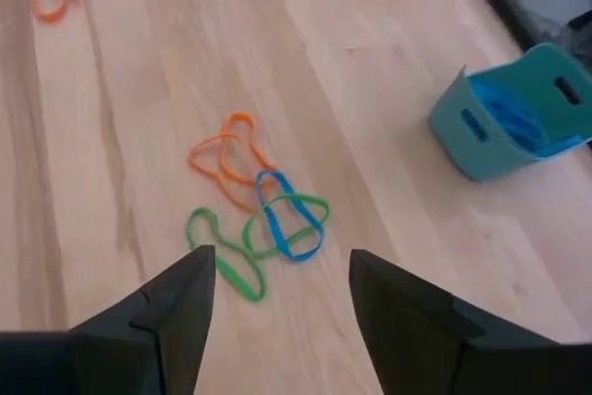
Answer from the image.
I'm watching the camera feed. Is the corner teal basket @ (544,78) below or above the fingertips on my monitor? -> Above.
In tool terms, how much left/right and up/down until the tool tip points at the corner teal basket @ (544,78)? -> 28.8 cm right, 4.4 cm up.
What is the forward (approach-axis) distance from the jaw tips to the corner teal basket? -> Approx. 28.8 cm.
